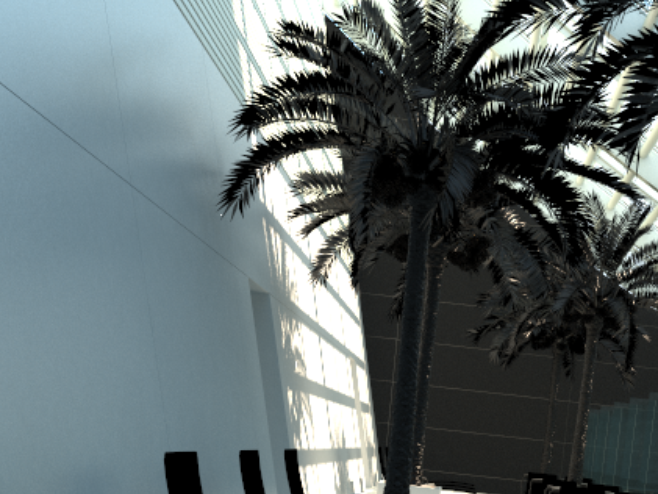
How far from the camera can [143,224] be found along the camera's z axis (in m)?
12.5

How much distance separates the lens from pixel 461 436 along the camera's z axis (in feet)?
132

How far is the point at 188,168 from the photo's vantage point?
15.2 meters

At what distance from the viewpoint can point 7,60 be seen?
30.5 ft

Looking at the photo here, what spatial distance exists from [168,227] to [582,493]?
34.8 ft

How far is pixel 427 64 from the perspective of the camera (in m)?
15.9

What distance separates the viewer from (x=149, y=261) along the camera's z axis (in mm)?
12452

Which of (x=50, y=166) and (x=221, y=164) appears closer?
(x=50, y=166)

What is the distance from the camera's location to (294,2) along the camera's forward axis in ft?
106

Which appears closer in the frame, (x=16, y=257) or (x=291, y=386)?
(x=16, y=257)

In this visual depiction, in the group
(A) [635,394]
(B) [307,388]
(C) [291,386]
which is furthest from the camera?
(A) [635,394]

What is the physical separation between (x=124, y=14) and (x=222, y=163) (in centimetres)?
467

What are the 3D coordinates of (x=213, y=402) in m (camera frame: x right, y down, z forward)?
(-1.21, 1.57, 14.42)

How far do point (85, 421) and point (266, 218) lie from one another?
473 inches

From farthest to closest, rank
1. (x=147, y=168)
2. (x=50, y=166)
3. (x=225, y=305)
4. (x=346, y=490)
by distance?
1. (x=346, y=490)
2. (x=225, y=305)
3. (x=147, y=168)
4. (x=50, y=166)

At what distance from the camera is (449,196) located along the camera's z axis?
14666 mm

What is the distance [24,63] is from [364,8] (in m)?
8.38

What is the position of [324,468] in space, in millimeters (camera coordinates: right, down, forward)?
(-147, 3824, 24421)

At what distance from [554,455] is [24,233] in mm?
32763

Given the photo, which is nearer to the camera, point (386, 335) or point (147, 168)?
point (147, 168)

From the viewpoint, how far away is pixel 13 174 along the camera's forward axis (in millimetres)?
8954

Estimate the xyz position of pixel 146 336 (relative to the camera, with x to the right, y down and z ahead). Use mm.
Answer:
(-1511, 752, 11810)

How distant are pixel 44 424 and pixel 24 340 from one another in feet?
1.68
